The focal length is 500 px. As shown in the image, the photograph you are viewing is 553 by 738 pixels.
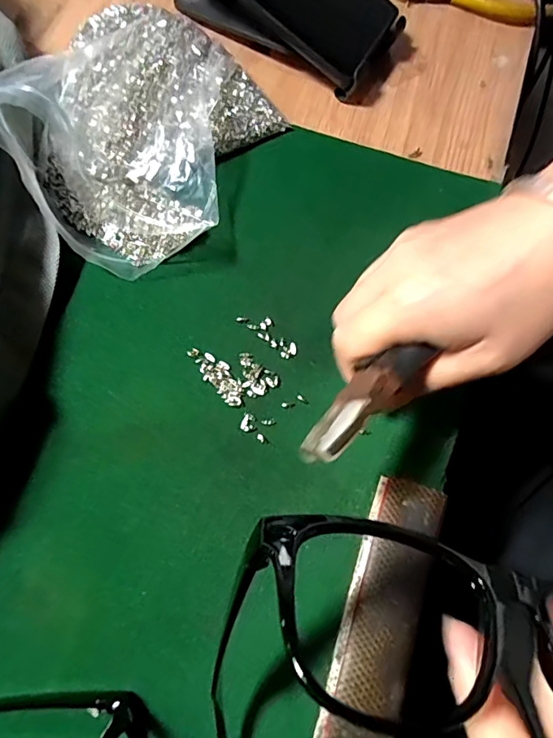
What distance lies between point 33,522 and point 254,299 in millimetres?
164

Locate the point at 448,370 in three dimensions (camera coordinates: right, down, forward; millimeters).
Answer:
(71, 0, 209)

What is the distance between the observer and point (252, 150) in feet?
1.038

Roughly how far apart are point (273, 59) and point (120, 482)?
0.990 feet

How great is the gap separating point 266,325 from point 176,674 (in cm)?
17.5

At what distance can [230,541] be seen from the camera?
0.815 feet

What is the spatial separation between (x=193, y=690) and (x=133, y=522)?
7.8cm

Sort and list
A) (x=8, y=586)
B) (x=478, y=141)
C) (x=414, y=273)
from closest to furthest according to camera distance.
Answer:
(x=414, y=273)
(x=8, y=586)
(x=478, y=141)

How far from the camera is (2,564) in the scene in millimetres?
239

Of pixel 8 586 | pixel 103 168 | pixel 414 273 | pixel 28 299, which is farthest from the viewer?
pixel 103 168

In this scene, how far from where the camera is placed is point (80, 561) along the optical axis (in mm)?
240

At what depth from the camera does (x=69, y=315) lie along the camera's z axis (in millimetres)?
281

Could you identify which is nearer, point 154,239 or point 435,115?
point 154,239

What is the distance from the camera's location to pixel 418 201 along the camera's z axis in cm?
30.9

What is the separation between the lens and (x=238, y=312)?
282 mm

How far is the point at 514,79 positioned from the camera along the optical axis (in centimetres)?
35.2

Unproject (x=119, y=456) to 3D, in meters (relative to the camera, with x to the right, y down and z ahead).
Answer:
(-0.081, 0.045, 0.257)

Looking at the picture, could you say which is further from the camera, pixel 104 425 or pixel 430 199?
pixel 430 199

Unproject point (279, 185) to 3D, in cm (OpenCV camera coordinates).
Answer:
(0.2, -11.7, 31.3)

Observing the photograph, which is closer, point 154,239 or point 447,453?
point 447,453

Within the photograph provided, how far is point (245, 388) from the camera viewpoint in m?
0.268

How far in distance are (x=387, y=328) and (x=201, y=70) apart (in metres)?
0.221

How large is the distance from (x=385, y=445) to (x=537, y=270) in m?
0.117
